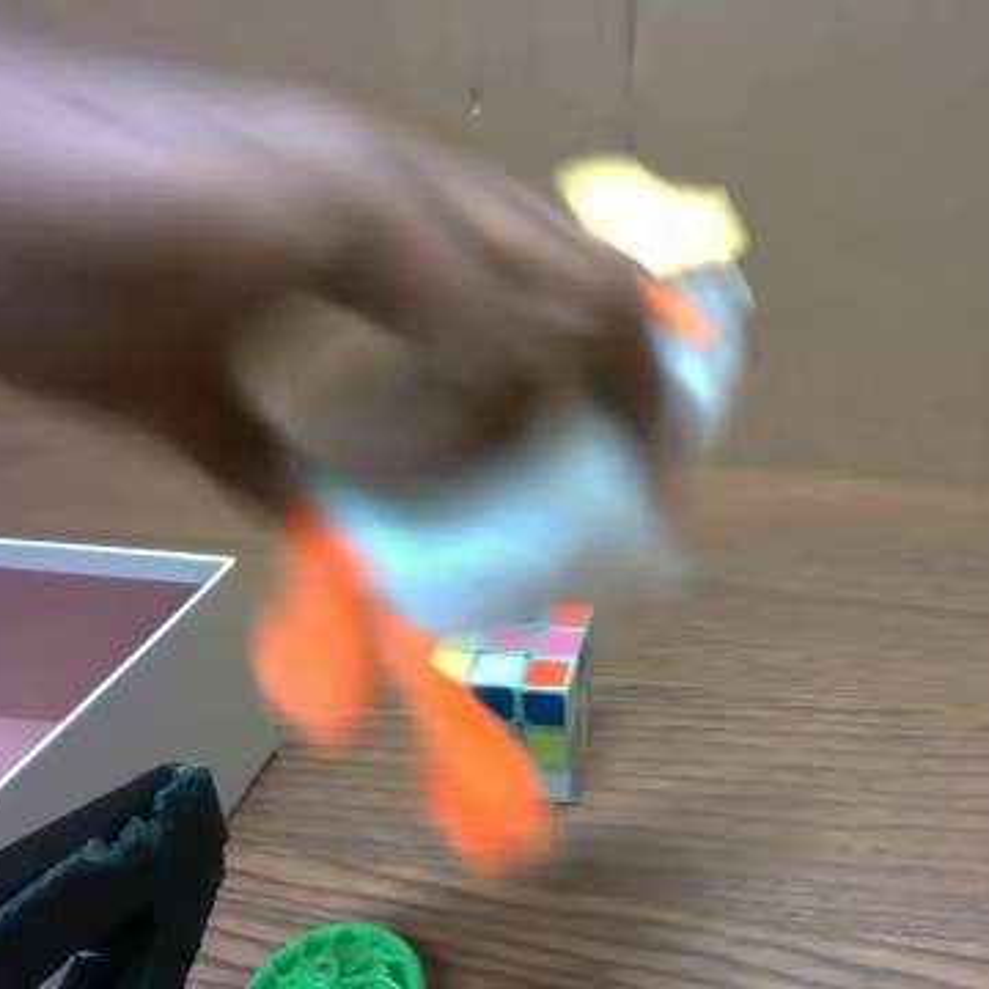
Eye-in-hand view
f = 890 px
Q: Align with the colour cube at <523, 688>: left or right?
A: The colour cube at <523, 688>? left.
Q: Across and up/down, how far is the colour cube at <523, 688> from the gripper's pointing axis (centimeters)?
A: Shift 4.0cm to the left and 13.2cm down.
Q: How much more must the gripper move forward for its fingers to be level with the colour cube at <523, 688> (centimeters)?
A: Roughly 19.7cm.
